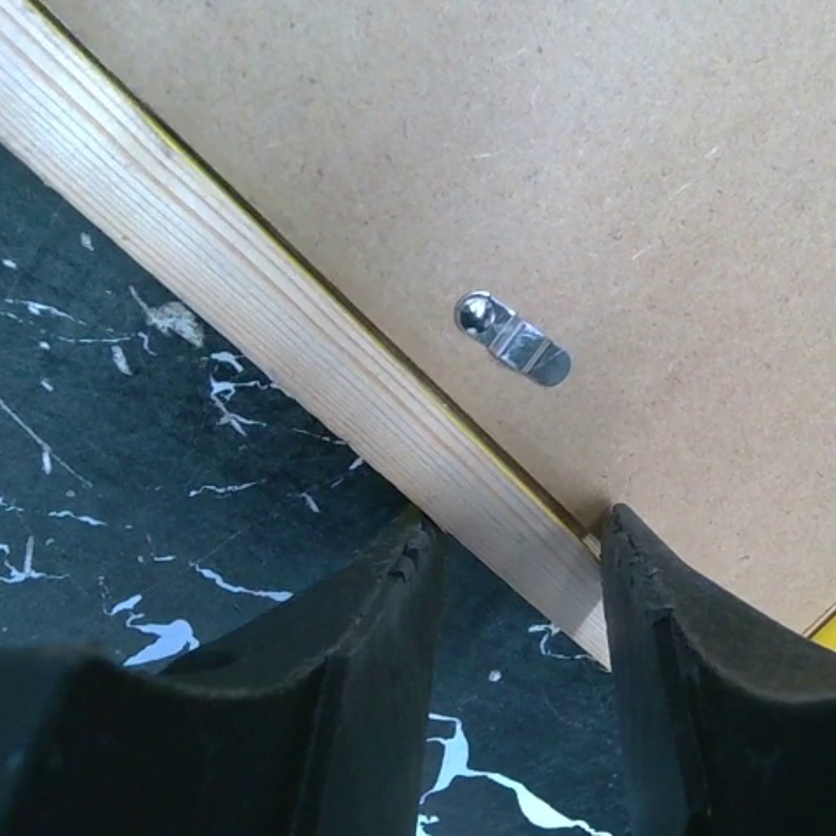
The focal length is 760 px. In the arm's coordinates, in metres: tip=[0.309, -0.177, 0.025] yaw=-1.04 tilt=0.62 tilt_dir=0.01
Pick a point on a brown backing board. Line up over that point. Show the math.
Brown backing board: at (809, 201)
Going straight down, the gripper lands at: (519, 514)
Offset right in the picture ~ 0.055 m
Offset up in the picture ~ 0.060 m
Picture right, in the arm's axes = (cos(yaw), sin(yaw)) = (cos(-1.04), sin(-1.04)) = (0.506, -0.862)
Picture up, in the arm's axes = (-sin(yaw), cos(yaw)) = (0.862, 0.506)
Move = offset right * picture right + offset up * picture up = 0.055 * (0.506, -0.862) + 0.060 * (0.862, 0.506) = (0.080, -0.017) m
Target = tip + move = (0.309, -0.177) + (0.080, -0.017) = (0.389, -0.194) m
Distance to move = sqrt(0.080**2 + (-0.017)**2) = 0.082 m
Already lined up (within 0.02 m)? 0.082 >= 0.02, so no
